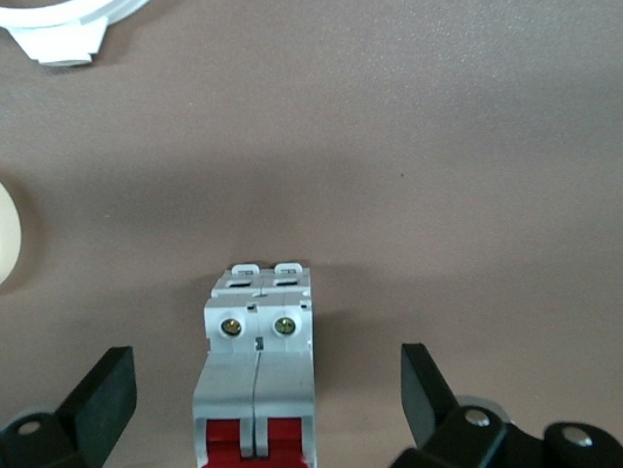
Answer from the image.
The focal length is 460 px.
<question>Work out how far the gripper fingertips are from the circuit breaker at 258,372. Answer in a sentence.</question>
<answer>The gap from the gripper tips to the circuit breaker at 258,372 is around 0.023 meters.</answer>
